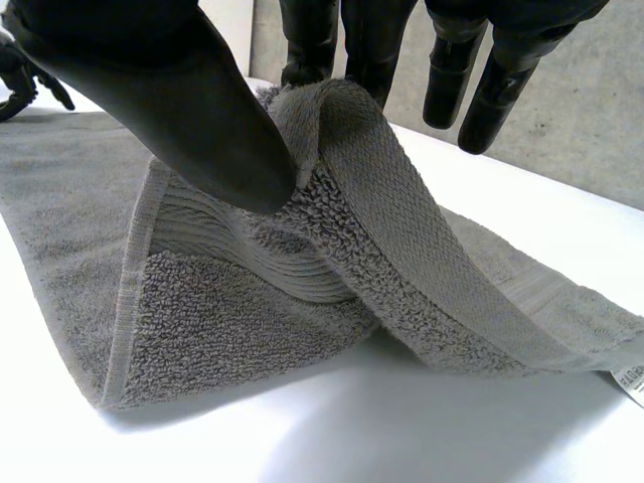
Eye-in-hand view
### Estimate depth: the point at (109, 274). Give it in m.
about 0.252 m

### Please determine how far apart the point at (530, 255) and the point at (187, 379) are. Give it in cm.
about 34.7 cm

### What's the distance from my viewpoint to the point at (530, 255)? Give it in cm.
about 39.1 cm

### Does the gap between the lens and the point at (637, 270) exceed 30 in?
no

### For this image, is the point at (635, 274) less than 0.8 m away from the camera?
yes

